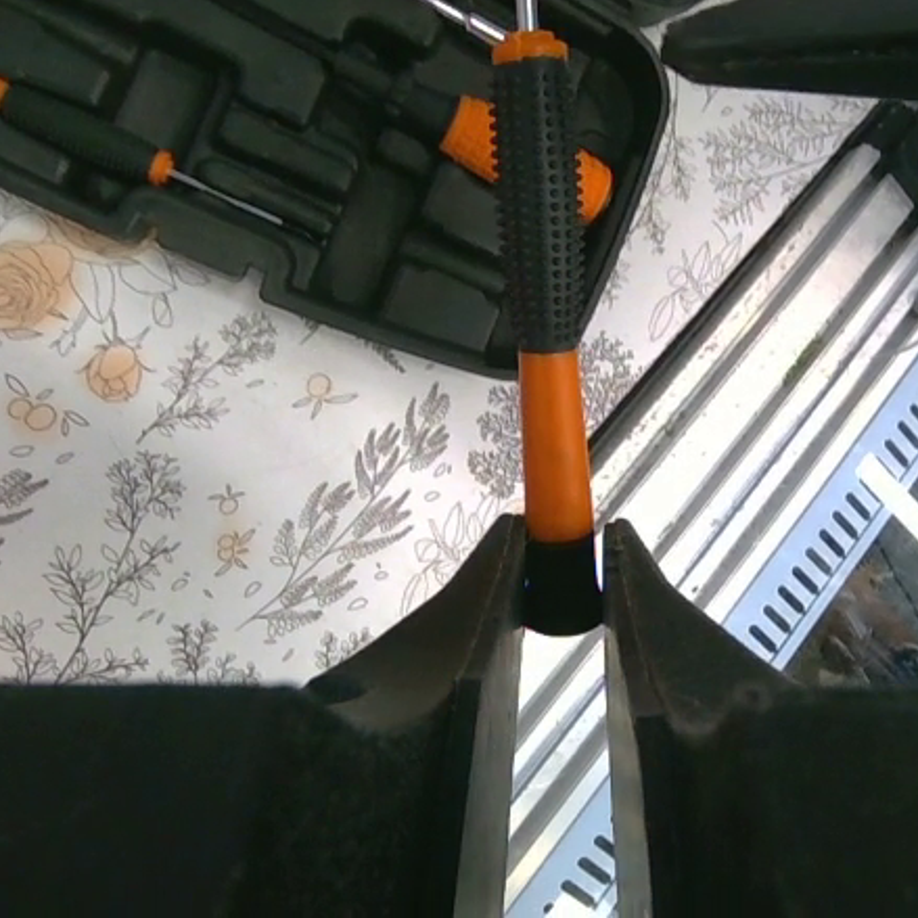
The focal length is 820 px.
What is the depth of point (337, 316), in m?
0.26
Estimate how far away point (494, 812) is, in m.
0.08
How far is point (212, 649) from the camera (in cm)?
28.0
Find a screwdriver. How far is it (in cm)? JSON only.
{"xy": [26, 107], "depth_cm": 23.5}
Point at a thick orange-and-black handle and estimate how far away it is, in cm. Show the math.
Location: (532, 93)
Edges: (529, 32), (565, 635)
Apparent span = √((565 − 529)² + (635 − 32)²) = 604 px
Physical span ≈ 9.2 cm
Depth = focal length × physical span ÷ apparent span = 820 × 9.2 ÷ 604 = 12.5 cm
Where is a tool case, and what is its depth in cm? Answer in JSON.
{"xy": [264, 61], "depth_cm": 25.9}
